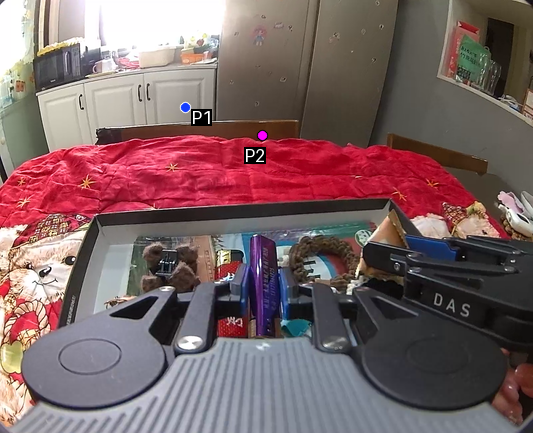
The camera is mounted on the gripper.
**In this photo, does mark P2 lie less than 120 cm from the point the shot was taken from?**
yes

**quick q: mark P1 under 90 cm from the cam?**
no

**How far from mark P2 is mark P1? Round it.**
116 cm

